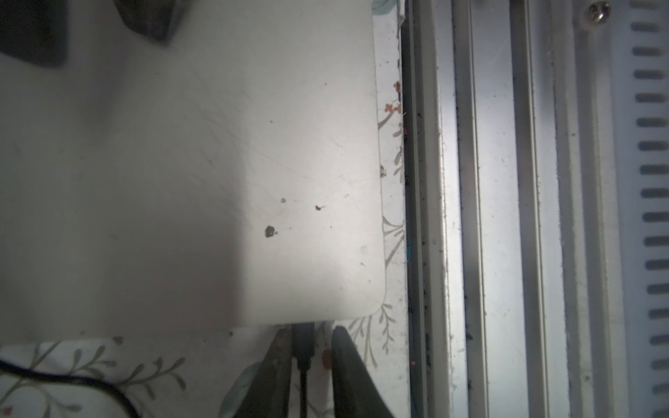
[request] What is the separation between the fingertips and the black charger plug located at [303, 341]?
[reply] 0.7 cm
[request] How far does the laptop located at [181, 181] lie from the point of view of this shot?
[reply] 9.0 cm
[request] How far laterally do the gripper fingers have to travel to be aligned with the laptop located at [181, 181]?
[reply] left 5.2 cm
[request] End effector frame, image vertical: up or down toward the laptop located at [181, 181]?
[reply] up
